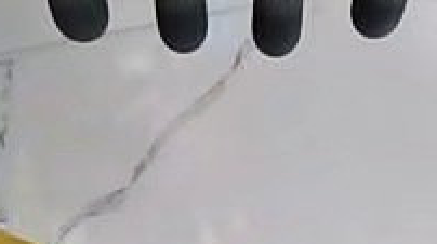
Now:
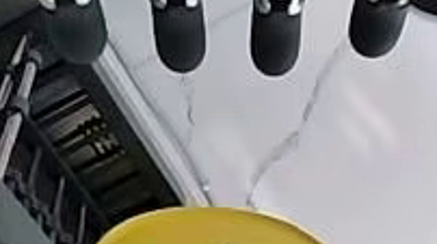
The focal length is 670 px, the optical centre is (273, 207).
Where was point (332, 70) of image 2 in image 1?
[180, 133]
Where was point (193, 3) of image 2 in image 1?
moved
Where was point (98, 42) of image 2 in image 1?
moved
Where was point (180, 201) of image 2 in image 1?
out of view
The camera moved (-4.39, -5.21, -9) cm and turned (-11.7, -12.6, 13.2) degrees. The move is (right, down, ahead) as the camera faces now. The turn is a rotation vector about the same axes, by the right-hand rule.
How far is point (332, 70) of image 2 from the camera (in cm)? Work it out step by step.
Same point in image 1: (180, 133)
Lens distortion: small
Corrected for the turn = (180, 133) rotated by (11.7, 12.6, -13.2) degrees = (295, -1)
Shift in y = -1 - 70 = -71 px
Pixels from centre = -1 - 207 = -208 px
Depth = (focal length * move down - pixels from centre * move ahead) / shift = (670 * (-5.21) - (-208) * (-9)) / (-71) = (-3490.7 - 1872) / (-71) = -5362.7 / (-71) = 75.5 cm
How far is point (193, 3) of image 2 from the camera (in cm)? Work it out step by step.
Same point in image 1: it moved, so can't triangulate
Depth by eye: about 16.2 cm
